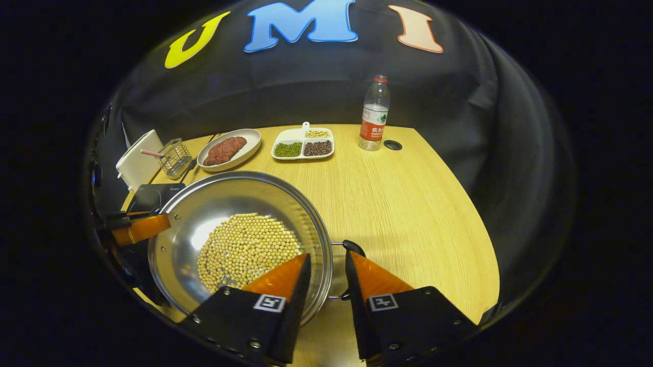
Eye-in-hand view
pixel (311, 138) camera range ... 391 millimetres
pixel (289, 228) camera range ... 201 millimetres
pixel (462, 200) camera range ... 255 millimetres
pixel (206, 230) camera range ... 192 millimetres
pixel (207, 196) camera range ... 198 millimetres
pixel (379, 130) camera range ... 335 millimetres
